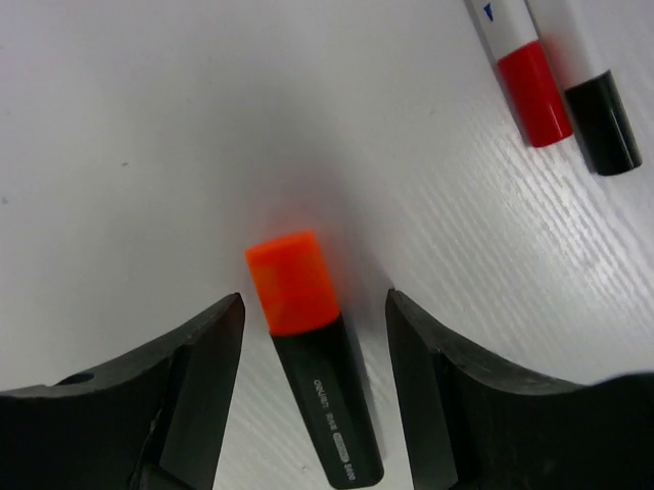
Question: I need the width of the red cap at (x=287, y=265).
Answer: About 1.0 inches.

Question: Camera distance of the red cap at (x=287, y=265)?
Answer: About 5.2 inches.

